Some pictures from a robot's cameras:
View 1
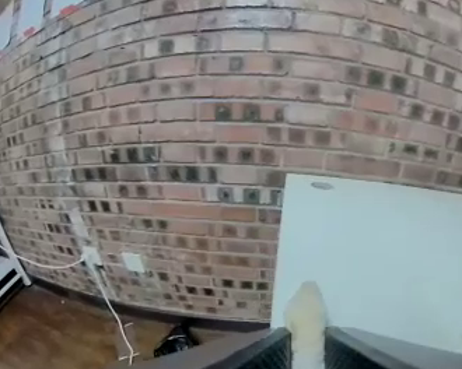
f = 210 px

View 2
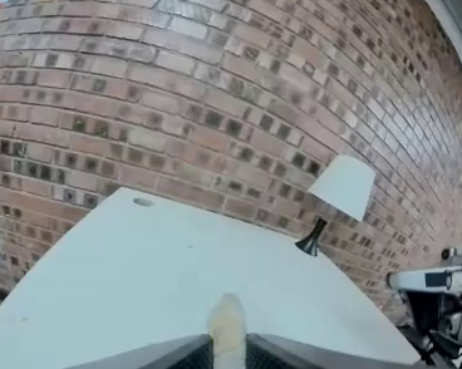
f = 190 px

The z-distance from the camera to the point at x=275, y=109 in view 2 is 641 millimetres.
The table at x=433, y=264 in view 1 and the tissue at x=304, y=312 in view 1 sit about 234 millimetres from each other.
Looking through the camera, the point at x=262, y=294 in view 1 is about 760 millimetres away.
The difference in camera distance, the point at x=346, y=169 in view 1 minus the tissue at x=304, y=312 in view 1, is 450 millimetres.
